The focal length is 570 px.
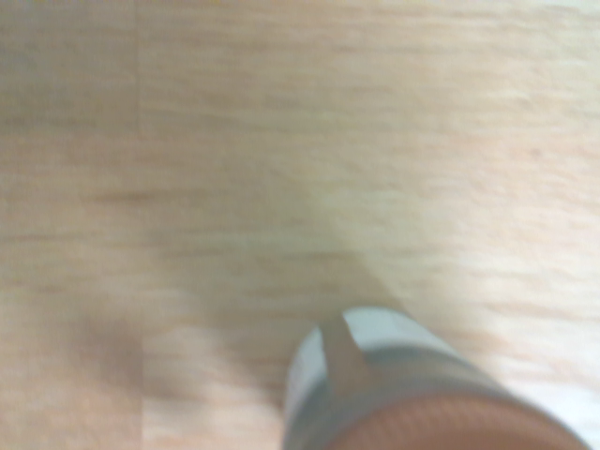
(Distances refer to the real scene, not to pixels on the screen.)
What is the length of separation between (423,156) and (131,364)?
12.8 centimetres

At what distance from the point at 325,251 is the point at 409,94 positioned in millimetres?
64

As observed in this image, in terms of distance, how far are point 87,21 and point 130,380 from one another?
12.7 centimetres

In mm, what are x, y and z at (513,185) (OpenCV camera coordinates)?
(76, -15, 204)

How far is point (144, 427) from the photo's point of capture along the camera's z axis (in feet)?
0.67

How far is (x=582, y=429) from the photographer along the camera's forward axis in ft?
0.67

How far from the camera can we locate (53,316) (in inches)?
7.95

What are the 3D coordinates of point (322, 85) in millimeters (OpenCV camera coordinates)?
(8, -50, 203)

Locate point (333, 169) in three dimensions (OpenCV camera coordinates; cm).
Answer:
(1.2, -2.1, 20.3)

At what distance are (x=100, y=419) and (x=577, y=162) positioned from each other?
19.3 cm

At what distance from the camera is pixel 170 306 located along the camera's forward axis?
20.3 cm

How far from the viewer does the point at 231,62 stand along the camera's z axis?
0.20 metres

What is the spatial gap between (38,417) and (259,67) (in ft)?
0.48

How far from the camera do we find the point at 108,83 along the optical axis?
0.658 feet

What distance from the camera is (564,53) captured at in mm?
203

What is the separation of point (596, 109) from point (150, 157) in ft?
0.52

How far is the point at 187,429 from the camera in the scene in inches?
8.01

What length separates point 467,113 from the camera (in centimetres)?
20.4
